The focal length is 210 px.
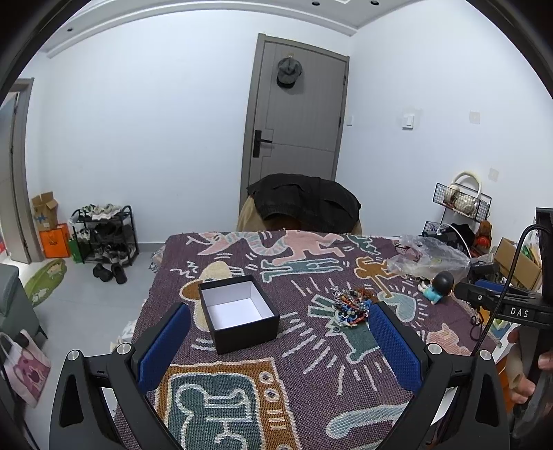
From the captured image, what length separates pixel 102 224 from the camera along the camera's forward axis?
4.568ft

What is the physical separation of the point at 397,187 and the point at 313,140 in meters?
0.912

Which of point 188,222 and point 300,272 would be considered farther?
point 188,222

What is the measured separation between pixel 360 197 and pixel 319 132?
27.89 inches

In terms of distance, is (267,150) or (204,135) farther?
(267,150)

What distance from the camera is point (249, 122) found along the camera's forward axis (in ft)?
5.088

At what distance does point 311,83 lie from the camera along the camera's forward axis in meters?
1.491

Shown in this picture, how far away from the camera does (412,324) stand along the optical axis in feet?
1.225

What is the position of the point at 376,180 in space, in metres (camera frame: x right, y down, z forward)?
(0.715, -0.435, 1.390)

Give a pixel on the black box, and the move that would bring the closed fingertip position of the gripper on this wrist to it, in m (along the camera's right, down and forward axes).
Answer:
(238, 312), offset (-0.074, 0.099, 0.250)

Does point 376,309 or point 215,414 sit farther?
point 215,414

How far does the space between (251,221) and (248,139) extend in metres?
1.113

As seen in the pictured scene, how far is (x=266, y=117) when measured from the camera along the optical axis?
156.4 cm

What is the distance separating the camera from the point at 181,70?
1.188 metres

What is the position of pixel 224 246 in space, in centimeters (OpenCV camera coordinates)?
(-15.7, 1.8, 60.0)

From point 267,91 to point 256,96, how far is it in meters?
0.099

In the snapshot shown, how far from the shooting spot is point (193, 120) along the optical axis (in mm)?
1436

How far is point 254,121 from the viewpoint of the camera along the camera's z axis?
155.8 centimetres
